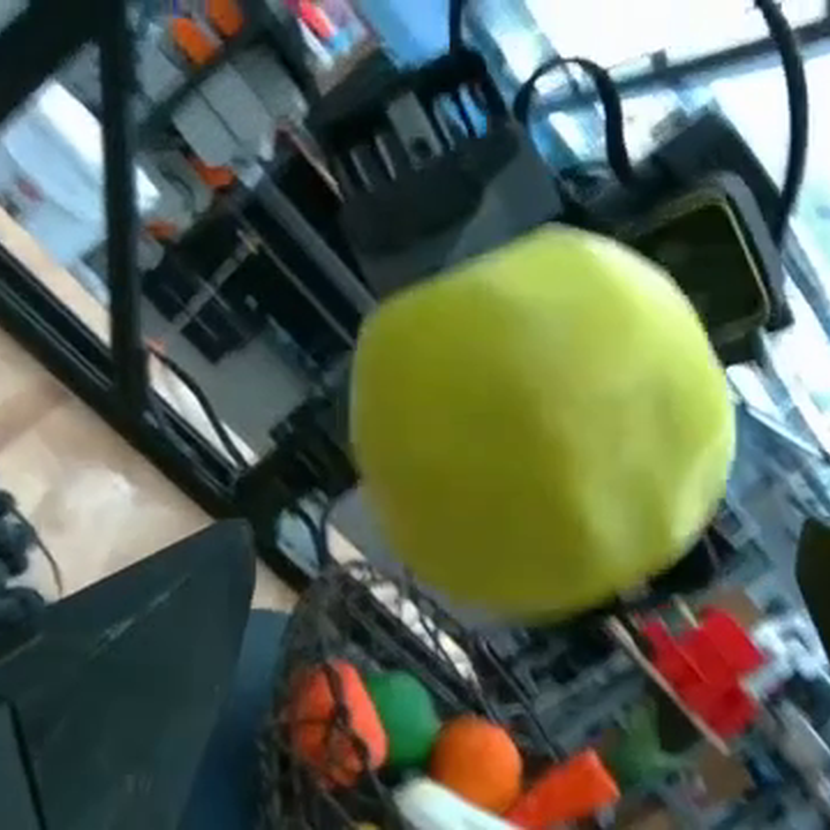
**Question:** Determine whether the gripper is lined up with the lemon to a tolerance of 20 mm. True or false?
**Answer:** true

